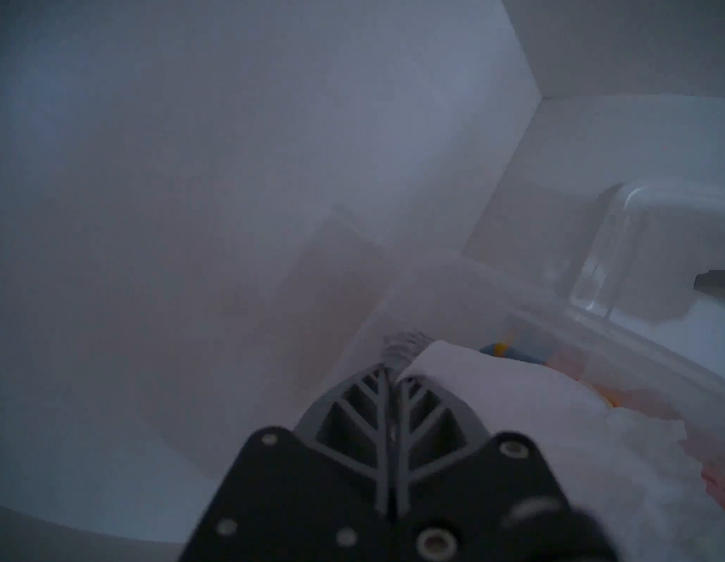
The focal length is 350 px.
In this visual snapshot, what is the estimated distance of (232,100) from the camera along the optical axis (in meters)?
0.32

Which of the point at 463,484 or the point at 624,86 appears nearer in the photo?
the point at 463,484

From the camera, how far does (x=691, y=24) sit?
336mm

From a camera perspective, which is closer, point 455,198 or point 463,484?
point 463,484

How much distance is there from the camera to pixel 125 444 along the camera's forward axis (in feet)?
1.11

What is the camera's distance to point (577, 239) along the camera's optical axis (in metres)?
0.47

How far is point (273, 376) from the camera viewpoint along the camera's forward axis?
43.2 centimetres

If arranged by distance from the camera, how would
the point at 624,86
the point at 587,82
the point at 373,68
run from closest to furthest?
the point at 373,68 → the point at 624,86 → the point at 587,82

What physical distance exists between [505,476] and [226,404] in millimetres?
401

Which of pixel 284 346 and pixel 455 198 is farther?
pixel 455 198

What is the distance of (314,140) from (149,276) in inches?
8.83

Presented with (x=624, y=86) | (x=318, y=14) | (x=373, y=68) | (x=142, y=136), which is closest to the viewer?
(x=142, y=136)

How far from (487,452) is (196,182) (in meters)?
0.34

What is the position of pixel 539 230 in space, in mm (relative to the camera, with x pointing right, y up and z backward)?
(284, 80, -522)

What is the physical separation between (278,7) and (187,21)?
0.316ft

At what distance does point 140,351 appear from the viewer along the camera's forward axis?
0.33 m

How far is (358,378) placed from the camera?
0.12 m

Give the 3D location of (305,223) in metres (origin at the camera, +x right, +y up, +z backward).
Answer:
(-0.068, 0.068, -0.407)

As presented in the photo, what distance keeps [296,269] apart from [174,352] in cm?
15.9

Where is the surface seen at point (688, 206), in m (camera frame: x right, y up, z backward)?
(0.432, 0.099, -0.372)

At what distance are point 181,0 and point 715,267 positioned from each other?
637 millimetres

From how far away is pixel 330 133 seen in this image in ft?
1.30

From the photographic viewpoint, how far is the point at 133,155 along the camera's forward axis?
285 millimetres
